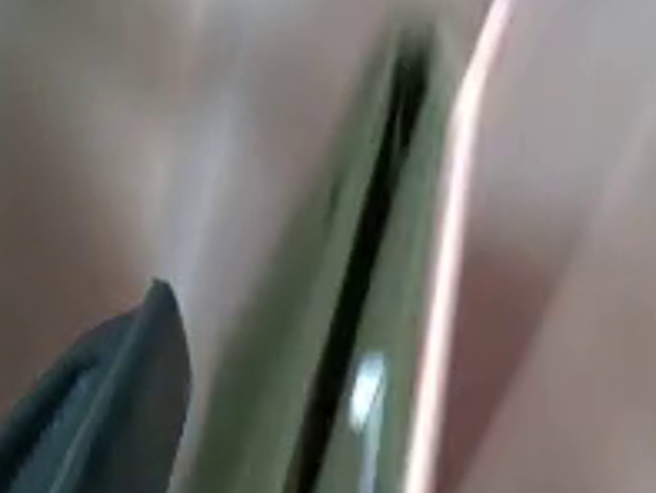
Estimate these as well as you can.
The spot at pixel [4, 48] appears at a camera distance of 56.7 centimeters.
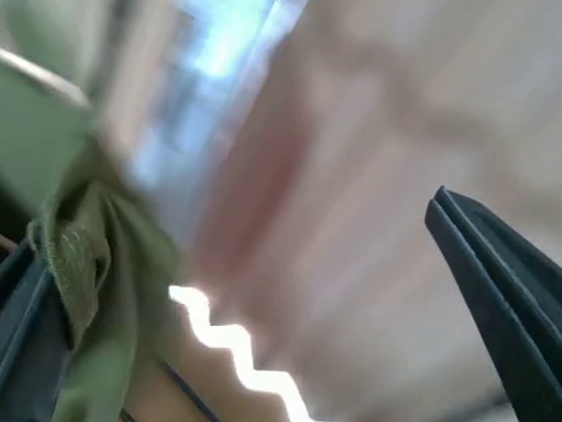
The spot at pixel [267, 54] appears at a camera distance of 75.7 centimeters.
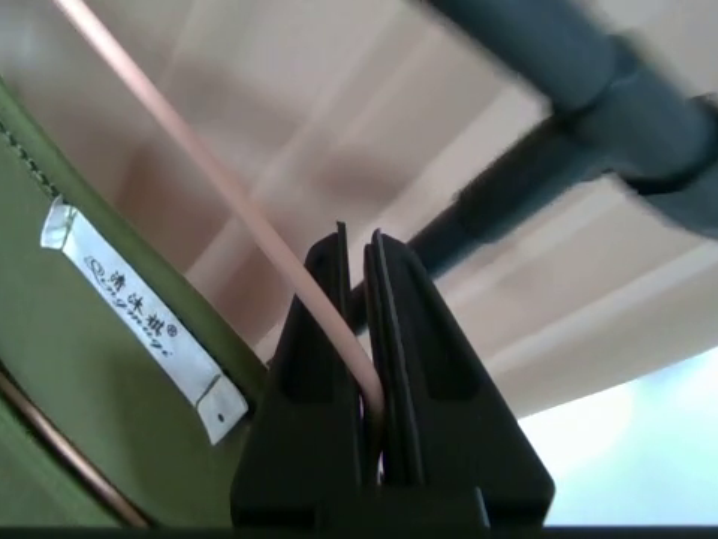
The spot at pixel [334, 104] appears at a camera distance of 48.4 centimeters.
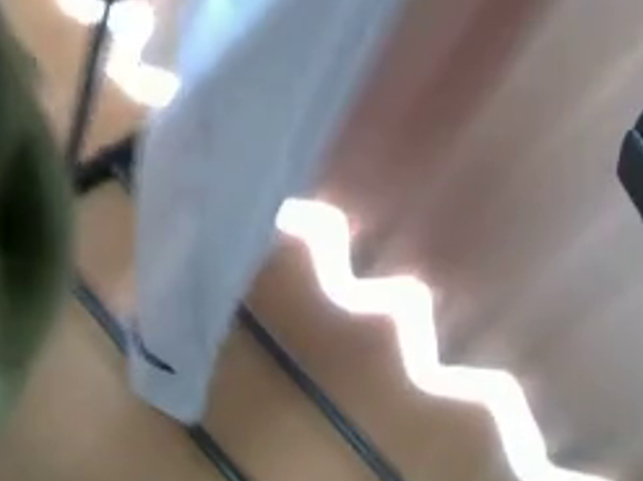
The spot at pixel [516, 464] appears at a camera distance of 113.4 centimeters.
